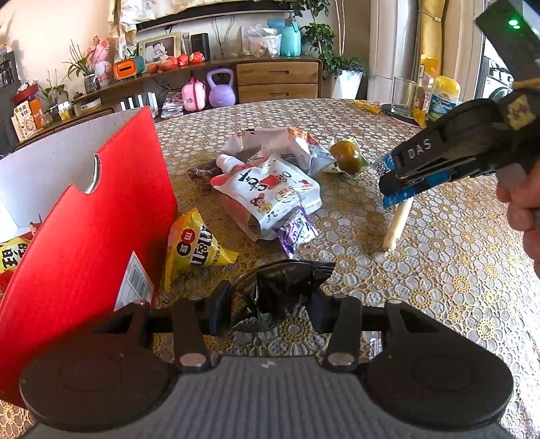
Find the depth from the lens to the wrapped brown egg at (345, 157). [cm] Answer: Maybe 26.3 centimeters.
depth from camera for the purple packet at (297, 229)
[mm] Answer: I'd estimate 193 millimeters.
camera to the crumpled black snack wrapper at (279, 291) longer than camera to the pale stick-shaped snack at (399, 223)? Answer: no
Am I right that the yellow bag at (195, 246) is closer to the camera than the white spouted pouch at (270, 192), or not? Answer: yes
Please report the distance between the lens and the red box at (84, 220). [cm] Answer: Its depth is about 9.5 centimeters.
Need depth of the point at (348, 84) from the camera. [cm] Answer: 140.1 centimeters or so.
